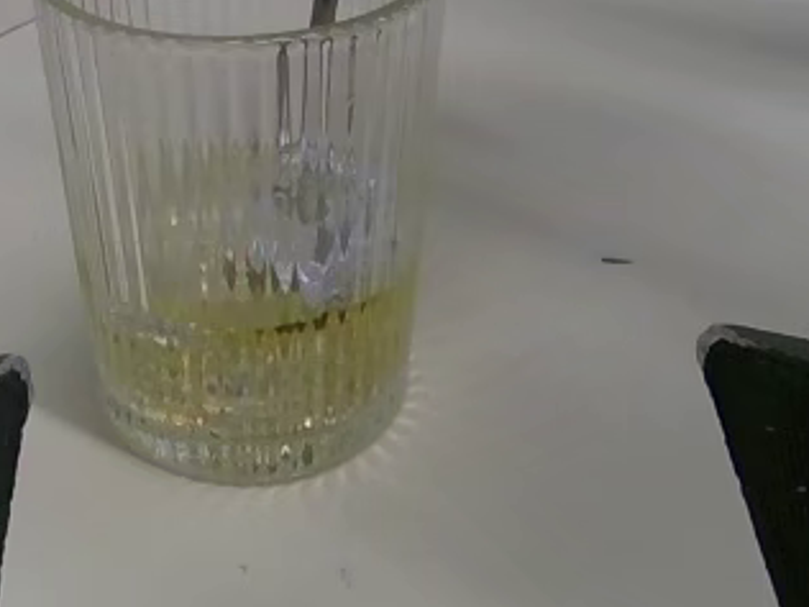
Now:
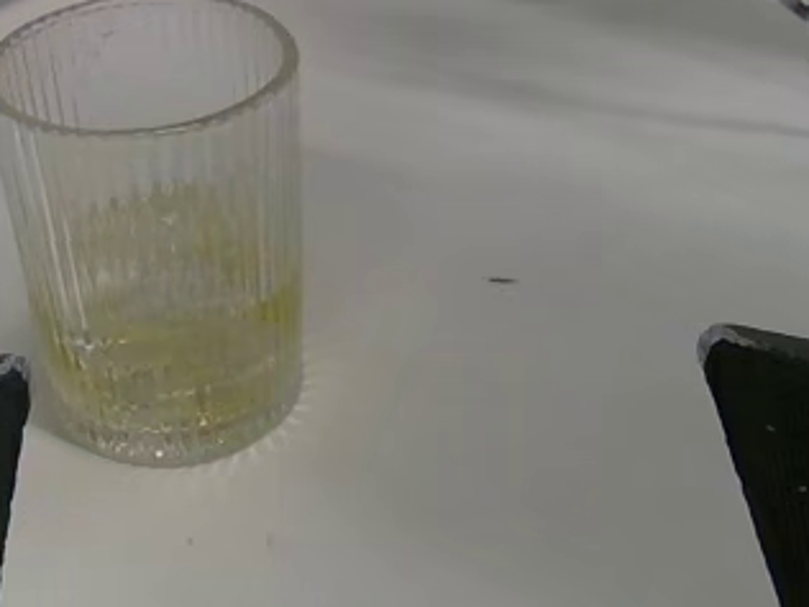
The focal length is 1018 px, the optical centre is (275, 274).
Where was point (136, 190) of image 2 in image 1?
[219, 125]
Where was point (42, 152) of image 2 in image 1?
[99, 70]
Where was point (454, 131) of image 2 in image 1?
[555, 96]
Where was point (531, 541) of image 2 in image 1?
[699, 593]
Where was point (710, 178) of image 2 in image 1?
out of view
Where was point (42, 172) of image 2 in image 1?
[97, 98]
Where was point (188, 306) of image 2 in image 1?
[273, 278]
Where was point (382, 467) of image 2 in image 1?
[501, 489]
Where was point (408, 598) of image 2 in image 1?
out of view
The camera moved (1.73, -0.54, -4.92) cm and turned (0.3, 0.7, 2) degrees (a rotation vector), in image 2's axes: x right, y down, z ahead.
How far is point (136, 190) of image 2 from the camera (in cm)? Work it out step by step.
In image 1: (219, 125)
Lens distortion: small
With the camera's turn undone = (219, 125) rotated by (-0.3, -0.7, -2) degrees = (201, 133)
Shift in x = 201 - 136 = 65 px
Pixels from centre = 201 - 275 = -74 px
Depth = (focal length · move right - pixels from centre · move ahead) / shift = (1018 · 1.73 - (-74) · (-4.92)) / 65 = (1761.14 - 364.08) / 65 = 1397.06 / 65 = 21.5 cm
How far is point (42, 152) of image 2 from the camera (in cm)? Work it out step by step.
In image 1: (99, 70)
Lens distortion: small
With the camera's turn undone = (99, 70) rotated by (-0.3, -0.7, -2) degrees = (79, 82)
Shift in y = 82 - 152 = -70 px
Pixels from centre = 82 - 274 = -192 px
Depth = (focal length · move down - pixels from centre · move ahead) / shift = (1018 · (-0.54) - (-192) · (-4.92)) / (-70) = (-549.72 - 944.64) / (-70) = -1494.36 / (-70) = 21.3 cm
